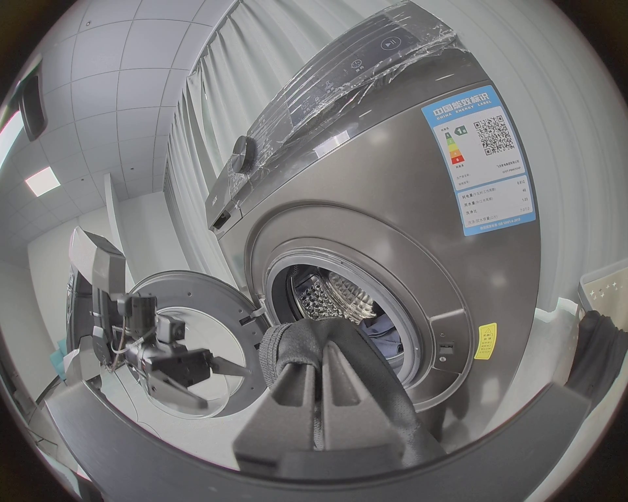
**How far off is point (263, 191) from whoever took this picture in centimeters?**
About 23.9 centimetres

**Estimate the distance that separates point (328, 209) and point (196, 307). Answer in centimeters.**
About 37.3 centimetres

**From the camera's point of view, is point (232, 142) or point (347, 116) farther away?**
Point (232, 142)

